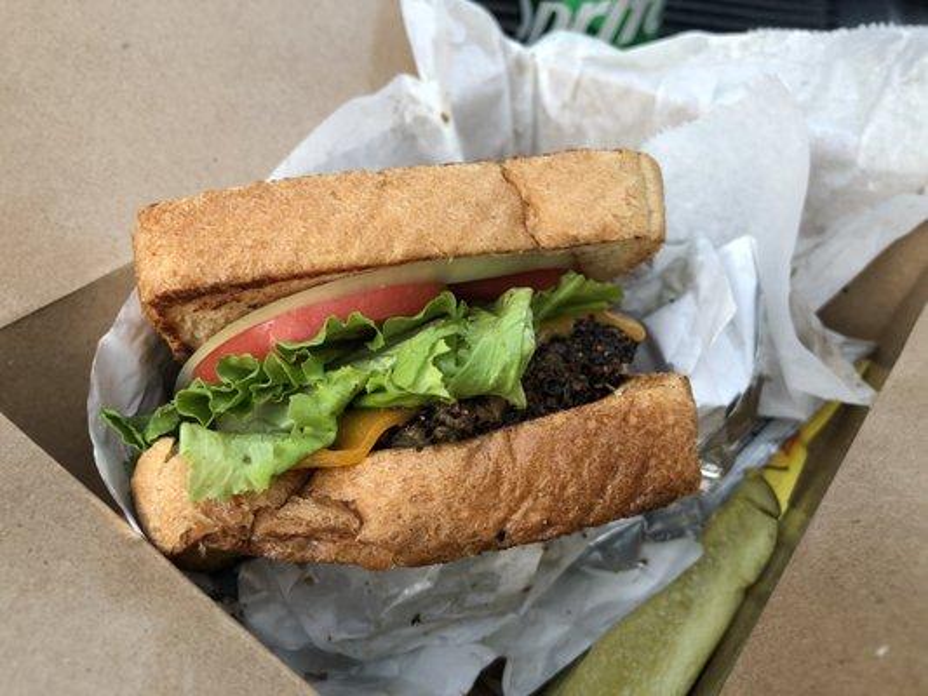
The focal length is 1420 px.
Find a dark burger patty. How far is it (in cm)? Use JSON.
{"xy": [540, 381], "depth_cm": 32.7}
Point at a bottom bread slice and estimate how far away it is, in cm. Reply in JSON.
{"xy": [446, 489], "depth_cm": 30.8}
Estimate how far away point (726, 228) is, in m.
0.407
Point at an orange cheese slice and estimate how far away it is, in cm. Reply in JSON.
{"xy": [357, 437], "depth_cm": 31.0}
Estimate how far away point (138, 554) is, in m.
0.295
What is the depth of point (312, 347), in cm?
31.3
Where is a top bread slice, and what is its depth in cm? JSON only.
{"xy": [385, 228], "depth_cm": 31.7}
